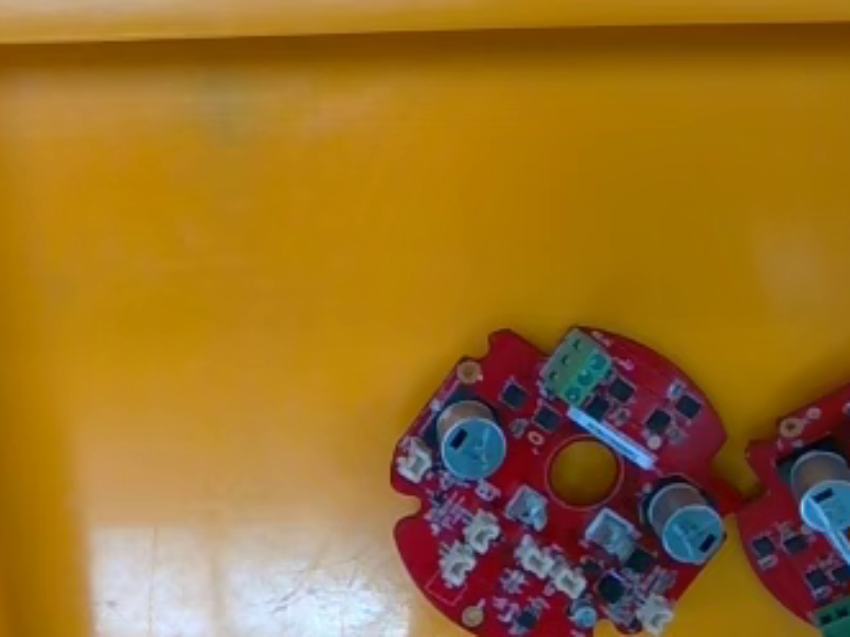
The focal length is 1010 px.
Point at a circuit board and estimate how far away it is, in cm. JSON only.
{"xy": [509, 556], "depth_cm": 27.0}
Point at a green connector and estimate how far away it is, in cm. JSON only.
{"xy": [846, 630], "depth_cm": 28.4}
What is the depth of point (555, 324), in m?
0.26
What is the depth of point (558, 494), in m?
0.28
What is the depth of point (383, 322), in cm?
26.2
